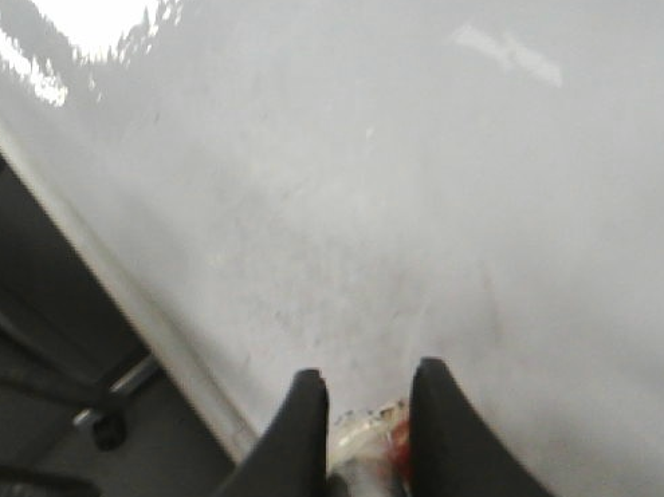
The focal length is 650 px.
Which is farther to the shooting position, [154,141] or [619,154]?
[154,141]

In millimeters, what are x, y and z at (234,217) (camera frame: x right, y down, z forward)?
(-46, -15, 309)

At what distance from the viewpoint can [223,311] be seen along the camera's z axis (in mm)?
326

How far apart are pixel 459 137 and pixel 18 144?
389 millimetres

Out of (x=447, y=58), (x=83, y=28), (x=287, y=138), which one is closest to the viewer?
(x=447, y=58)

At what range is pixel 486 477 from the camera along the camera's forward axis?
0.08 metres

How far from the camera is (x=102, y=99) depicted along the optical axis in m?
0.39

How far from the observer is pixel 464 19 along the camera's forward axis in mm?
206

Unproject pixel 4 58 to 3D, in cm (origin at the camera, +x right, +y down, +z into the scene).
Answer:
(-23.9, -14.0, 49.3)

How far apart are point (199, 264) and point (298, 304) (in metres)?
0.08

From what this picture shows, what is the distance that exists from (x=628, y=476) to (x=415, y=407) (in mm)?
123

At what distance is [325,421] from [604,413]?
0.414 feet

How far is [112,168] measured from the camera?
395mm

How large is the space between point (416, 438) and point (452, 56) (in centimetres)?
15.3

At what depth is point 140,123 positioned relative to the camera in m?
0.36

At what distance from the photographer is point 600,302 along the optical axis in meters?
0.18

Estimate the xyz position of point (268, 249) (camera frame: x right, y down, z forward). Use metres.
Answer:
(-0.028, 0.001, 0.293)

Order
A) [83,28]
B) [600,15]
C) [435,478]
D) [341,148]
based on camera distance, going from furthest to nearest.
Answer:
1. [83,28]
2. [341,148]
3. [600,15]
4. [435,478]

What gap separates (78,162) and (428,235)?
283 millimetres

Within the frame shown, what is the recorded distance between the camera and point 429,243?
22.7 centimetres

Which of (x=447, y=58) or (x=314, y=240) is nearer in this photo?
(x=447, y=58)

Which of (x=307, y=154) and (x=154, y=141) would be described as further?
(x=154, y=141)

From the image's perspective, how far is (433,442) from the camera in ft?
0.28
